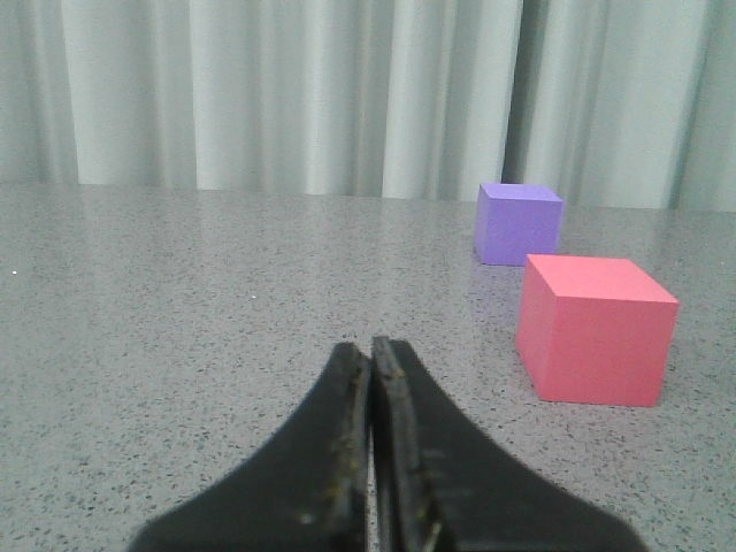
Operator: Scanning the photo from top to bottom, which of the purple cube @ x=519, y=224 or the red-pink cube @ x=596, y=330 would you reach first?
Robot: the purple cube
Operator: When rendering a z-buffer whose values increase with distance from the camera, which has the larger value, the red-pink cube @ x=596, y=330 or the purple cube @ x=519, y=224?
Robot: the purple cube
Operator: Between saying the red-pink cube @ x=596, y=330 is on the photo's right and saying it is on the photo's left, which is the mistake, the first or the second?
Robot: the second
